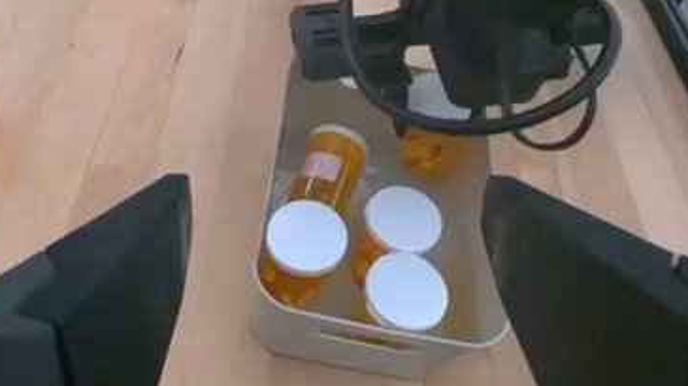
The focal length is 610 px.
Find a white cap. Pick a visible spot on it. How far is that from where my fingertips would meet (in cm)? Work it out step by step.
Where the fingertips would meet: pixel (333, 211), depth: about 10.9 cm
White cap: pixel (402, 289), depth: about 32.7 cm
Forward = object depth - fingertip depth = 32.7 - 10.9 = 21.8 cm
Right of the fingertips: about 5.8 cm
Down from the fingertips: about 7.9 cm
Distance = sqrt(forward^2 + right^2 + down^2) = sqrt(21.8^2 + 5.8^2 + 7.9^2) = 23.9 cm
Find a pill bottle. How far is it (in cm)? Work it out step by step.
Position in the image: (306, 230)
Edge pixels: (264, 234), (332, 268)
Size in the image = sqrt((332 - 264)^2 + (268 - 234)^2) = 76 px
Actual size: about 4.1 cm
Depth = focal length * actual size / size in the image = 610 * 4.1 / 76 = 32.9 cm
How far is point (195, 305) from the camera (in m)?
0.37
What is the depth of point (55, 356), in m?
0.06
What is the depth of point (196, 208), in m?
0.42
